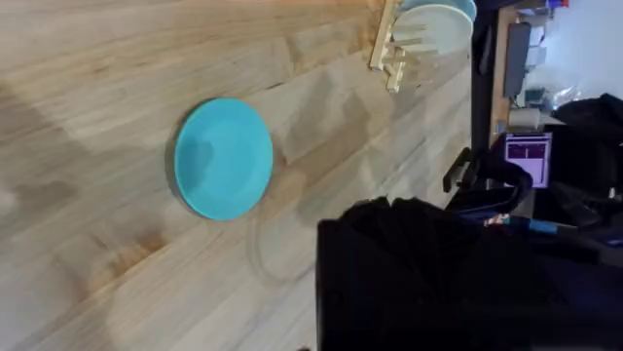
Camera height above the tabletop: 0.28 m
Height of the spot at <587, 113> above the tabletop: 0.27 m
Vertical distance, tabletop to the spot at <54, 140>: 0.00 m
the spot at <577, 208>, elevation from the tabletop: 0.27 m
